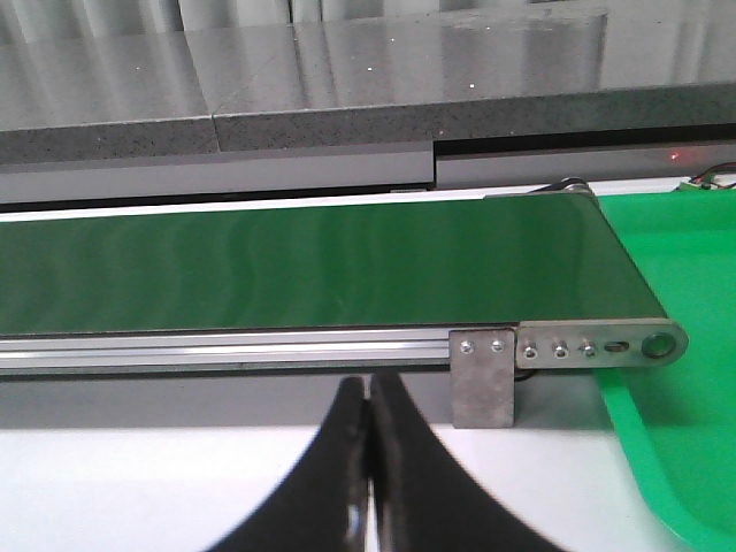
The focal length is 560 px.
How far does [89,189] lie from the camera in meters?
0.61

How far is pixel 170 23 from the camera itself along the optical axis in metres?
1.01

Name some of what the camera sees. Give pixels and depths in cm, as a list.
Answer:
- green plastic tray (677,437): 29.2 cm

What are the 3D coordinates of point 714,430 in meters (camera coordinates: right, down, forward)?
(0.177, 0.086, 0.293)

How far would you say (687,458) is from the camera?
0.28m

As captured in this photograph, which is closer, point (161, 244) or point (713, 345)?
point (713, 345)

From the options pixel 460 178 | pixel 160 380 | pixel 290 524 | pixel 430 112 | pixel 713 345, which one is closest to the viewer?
pixel 290 524

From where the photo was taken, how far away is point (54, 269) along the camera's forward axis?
1.240 ft

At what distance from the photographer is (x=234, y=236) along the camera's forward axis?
1.294 ft

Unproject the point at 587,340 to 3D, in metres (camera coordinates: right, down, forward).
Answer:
(0.105, 0.037, 0.277)

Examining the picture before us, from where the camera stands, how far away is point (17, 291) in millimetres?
358

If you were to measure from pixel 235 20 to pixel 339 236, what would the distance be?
2.551 feet

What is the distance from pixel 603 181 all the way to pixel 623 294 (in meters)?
0.31

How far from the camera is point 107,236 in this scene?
412 millimetres

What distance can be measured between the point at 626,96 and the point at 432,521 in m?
0.53

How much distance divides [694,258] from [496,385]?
234 millimetres

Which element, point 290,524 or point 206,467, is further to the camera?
point 206,467

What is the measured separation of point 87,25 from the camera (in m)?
1.02
